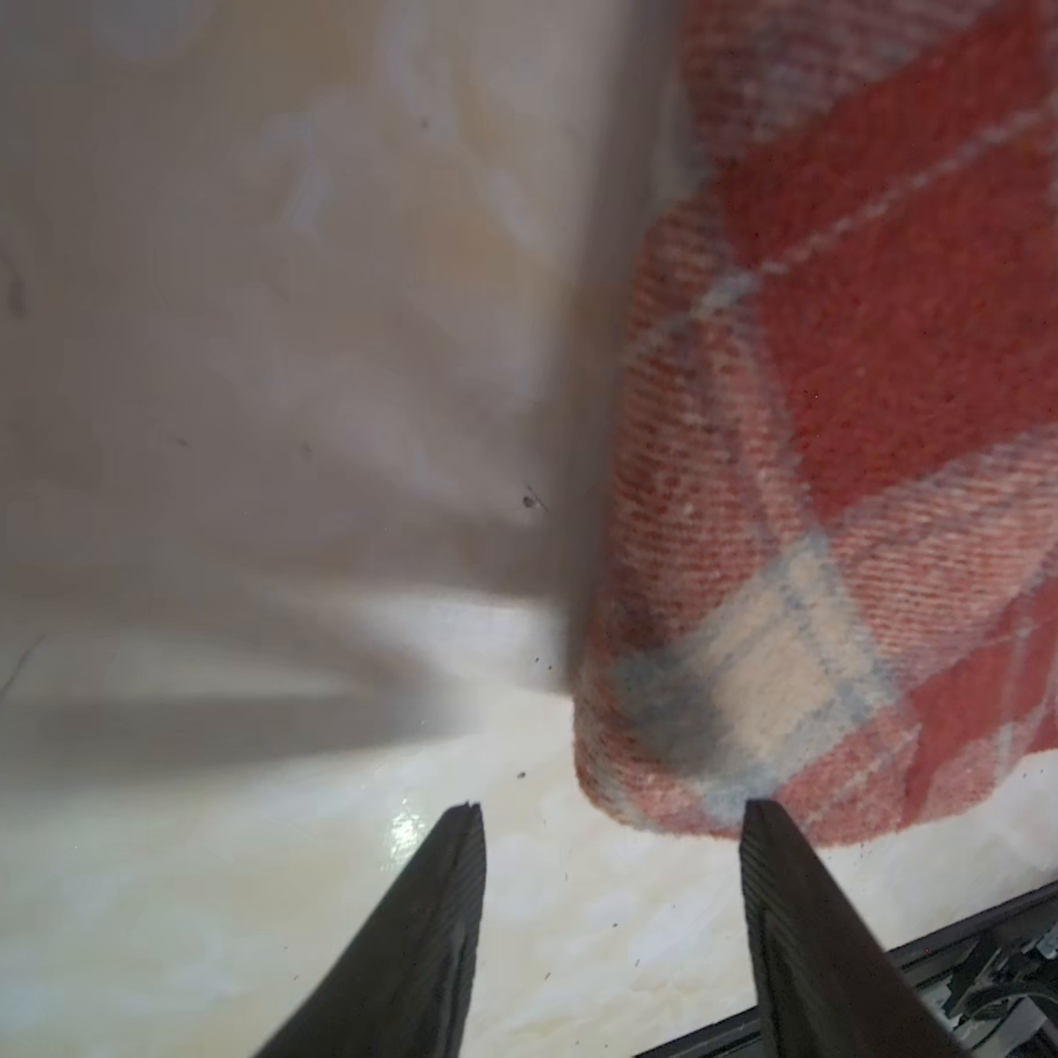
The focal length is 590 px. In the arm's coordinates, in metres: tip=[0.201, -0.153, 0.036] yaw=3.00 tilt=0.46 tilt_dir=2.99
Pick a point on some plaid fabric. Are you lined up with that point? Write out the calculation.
Plaid fabric: at (1031, 424)
Where the gripper would land: (564, 764)
Error right in the image ≈ 0.061 m
Error up in the image ≈ 0.061 m
Image right, in the arm's axes = (cos(yaw), sin(yaw)) = (cos(3.00), sin(3.00)) = (-0.990, 0.141)
Image up, in the arm's axes = (-sin(yaw), cos(yaw)) = (-0.141, -0.990)
Move = error right * image right + error up * image up = 0.061 * (-0.990, 0.141) + 0.061 * (-0.141, -0.990) = (-0.069, -0.052) m
Goal = tip + move = (0.201, -0.153) + (-0.069, -0.052) = (0.132, -0.205) m
Distance to move = sqrt((-0.069)^2 + (-0.052)^2) = 0.086 m
Lined up (within 0.02 m)? 0.086 >= 0.02, so no
